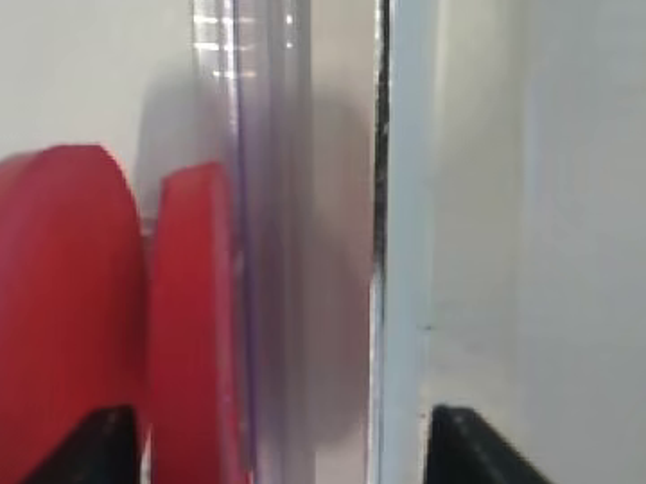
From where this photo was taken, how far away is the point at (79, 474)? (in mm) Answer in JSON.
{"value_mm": 95}
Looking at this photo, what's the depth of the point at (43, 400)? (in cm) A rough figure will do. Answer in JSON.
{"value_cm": 12}
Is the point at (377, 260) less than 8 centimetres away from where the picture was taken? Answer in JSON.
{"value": false}
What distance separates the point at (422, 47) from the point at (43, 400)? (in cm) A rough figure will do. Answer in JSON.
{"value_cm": 9}
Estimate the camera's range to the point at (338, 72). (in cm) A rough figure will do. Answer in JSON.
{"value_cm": 16}
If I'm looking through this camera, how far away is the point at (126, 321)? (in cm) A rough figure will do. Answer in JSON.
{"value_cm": 15}
